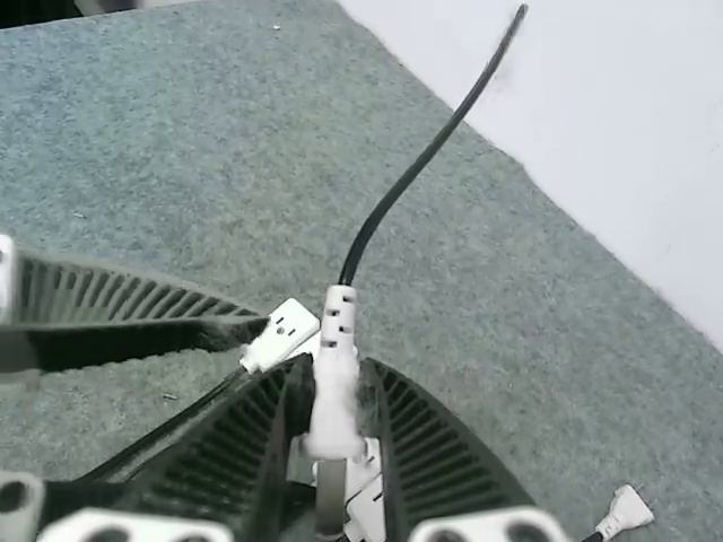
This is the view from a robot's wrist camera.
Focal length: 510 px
### How far does point [240, 459] lie from the point of view of this shot (centimetres)? Round it.
Somewhere near 9 centimetres.

### What's the camera depth reading for point [704, 418] (centimetres)? Round it.
Maybe 39 centimetres.

### How much further away from here is point [658, 293] than point [653, 88] (centimetres)? Round it.
Looks like 7 centimetres.

### Distance of point [295, 244] from the lens (centimetres)? Round it.
The depth is 40 centimetres.

### For the log: distance between point [653, 88] and point [594, 475] (centimetres)? Round it.
Looks like 28 centimetres.

### Does point [594, 475] fall at a range of less than 20 centimetres from the camera? (yes/no)
No

### depth of point [292, 417]
(Unit: centimetres) Round it.
That's 11 centimetres.

### Measure point [240, 459] to point [292, 417], straight line. (Unit: centimetres) Round it.
2 centimetres or so.

